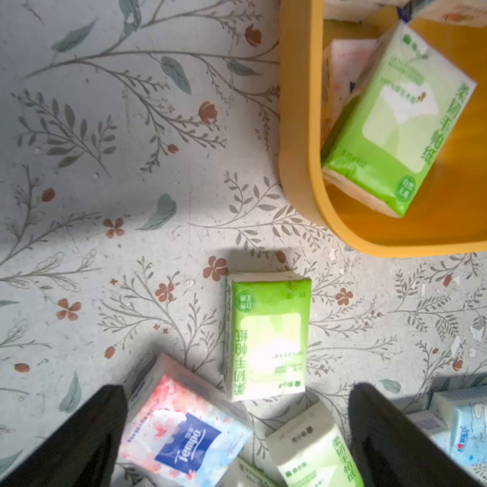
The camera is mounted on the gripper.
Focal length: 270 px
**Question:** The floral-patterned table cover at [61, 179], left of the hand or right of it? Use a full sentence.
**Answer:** In this image, the floral-patterned table cover at [61, 179] sits on the gripper's left.

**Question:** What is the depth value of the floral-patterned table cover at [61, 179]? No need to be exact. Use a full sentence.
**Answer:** The camera depth at the floral-patterned table cover at [61, 179] is 16 cm.

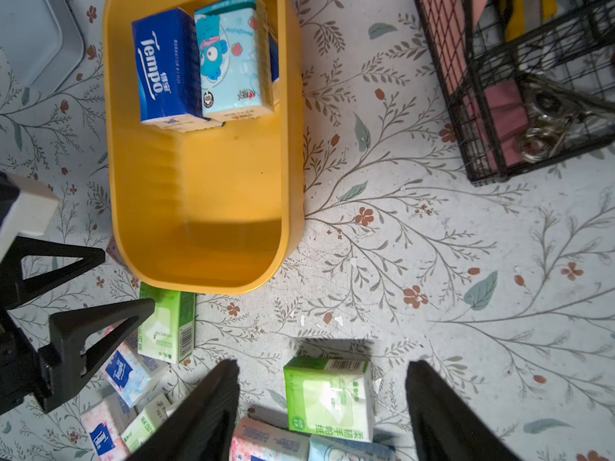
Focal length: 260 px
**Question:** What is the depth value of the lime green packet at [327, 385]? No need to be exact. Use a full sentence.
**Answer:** The camera depth at the lime green packet at [327, 385] is 22 cm.

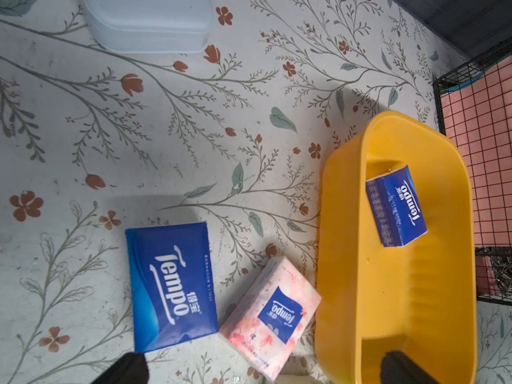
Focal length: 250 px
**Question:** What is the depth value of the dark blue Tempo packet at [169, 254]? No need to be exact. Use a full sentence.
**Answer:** The camera depth at the dark blue Tempo packet at [169, 254] is 16 cm.

